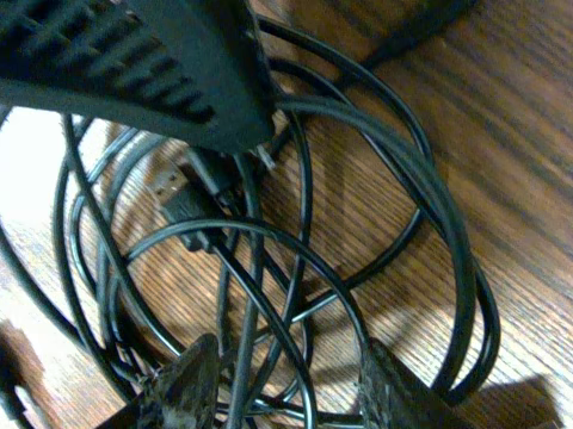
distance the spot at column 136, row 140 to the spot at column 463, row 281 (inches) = 4.3
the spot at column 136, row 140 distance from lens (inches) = 5.2
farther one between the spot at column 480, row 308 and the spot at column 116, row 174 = spot at column 116, row 174
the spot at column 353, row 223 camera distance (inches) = 4.4
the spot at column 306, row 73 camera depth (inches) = 4.3
